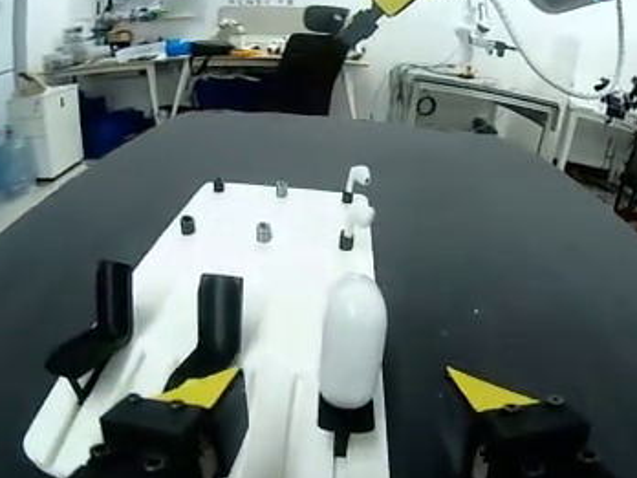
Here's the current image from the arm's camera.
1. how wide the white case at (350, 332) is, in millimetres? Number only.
23
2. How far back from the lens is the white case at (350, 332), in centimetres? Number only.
12.9
